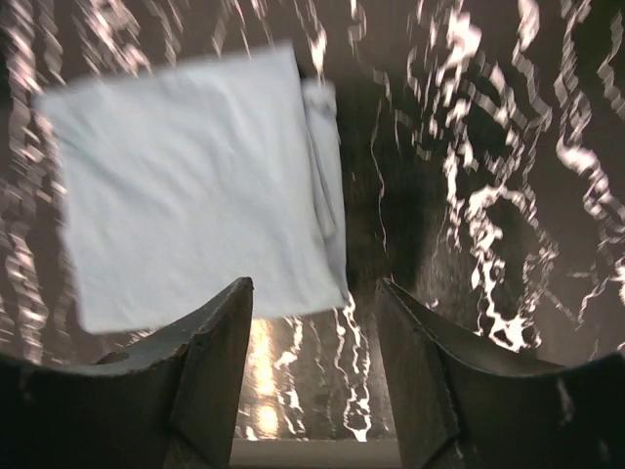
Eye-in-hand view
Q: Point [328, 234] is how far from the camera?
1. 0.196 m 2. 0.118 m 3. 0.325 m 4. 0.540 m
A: 3
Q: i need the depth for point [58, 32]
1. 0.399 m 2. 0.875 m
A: 1
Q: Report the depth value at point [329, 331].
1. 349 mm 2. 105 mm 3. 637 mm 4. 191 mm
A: 1
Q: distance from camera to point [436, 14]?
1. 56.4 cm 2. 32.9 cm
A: 2
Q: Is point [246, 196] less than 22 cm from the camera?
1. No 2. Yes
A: 1
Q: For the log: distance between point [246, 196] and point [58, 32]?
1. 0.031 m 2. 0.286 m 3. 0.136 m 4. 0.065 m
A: 2
